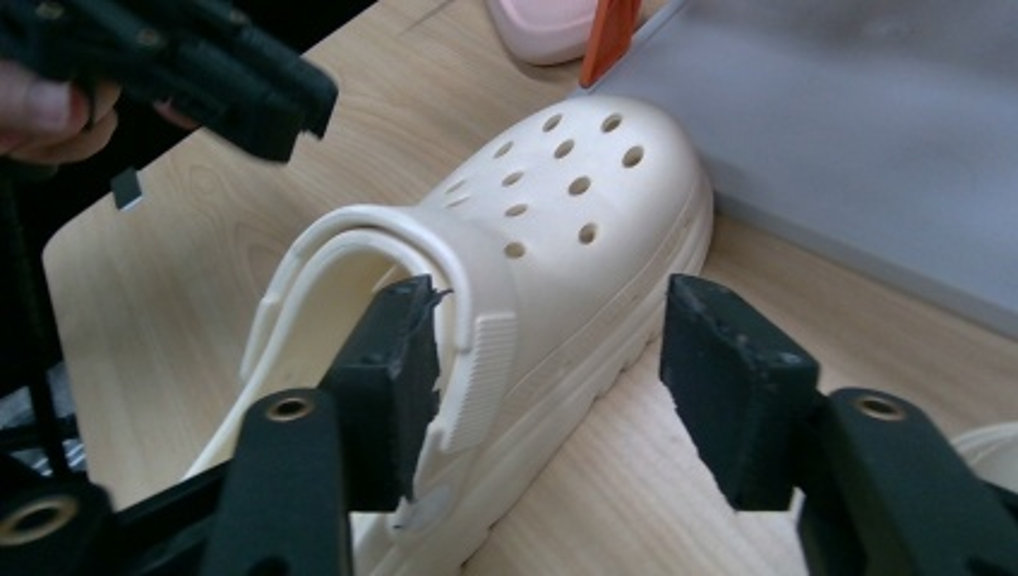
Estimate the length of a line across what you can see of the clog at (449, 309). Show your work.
Physical size ~ 11.3 cm
Opposite edges: (333, 212), (579, 419)
Size in the image = sqrt((579 - 333)**2 + (419 - 212)**2) = 322 px
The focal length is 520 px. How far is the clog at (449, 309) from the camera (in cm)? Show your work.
Distance from the camera = focal length * physical size / size in the image = 520 * 11.3 / 322 = 18.2 cm
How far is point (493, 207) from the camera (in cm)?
18.0
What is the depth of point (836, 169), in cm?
21.9
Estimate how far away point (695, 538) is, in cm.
16.9
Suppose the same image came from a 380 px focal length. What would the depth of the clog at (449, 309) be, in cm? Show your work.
Distance from the camera = focal length * physical size / size in the image = 380 * 11.3 / 322 = 13.3 cm
